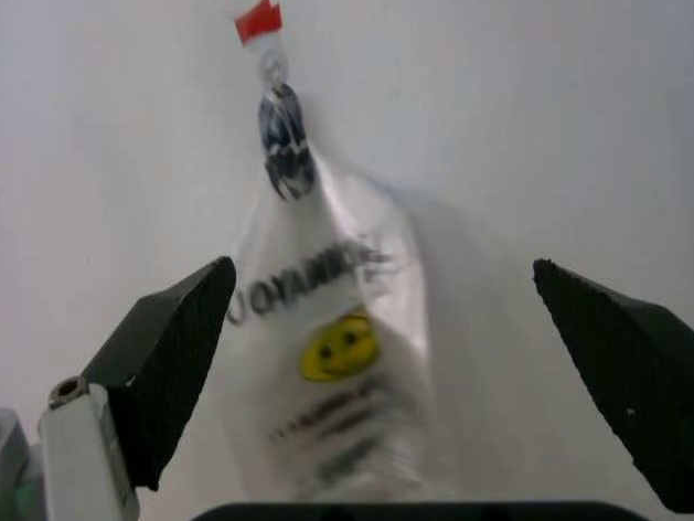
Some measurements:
> Out of point (44, 160) and the bag at (327, 361), which one is the farther away?
Point (44, 160).
> What distance separates point (436, 190) from the camera, in cm? A rough figure will do.
42 centimeters.
> Find the distance between point (423, 361) and the camera. Measure in cm. A rough figure will do.
34 centimeters.
> Please verify whether the lens is less than 30 centimeters from point (573, 169). True or false?
False.
> Quick one: depth of point (600, 187), in cm? A rough figure will do.
39 centimeters.
> depth from camera for point (572, 76)
Measure in cm. A rough figure will do.
38 centimeters.
> What's the straight distance from the bag at (327, 361) over to point (600, 187), in cm? A rough figure will do.
35 centimeters.
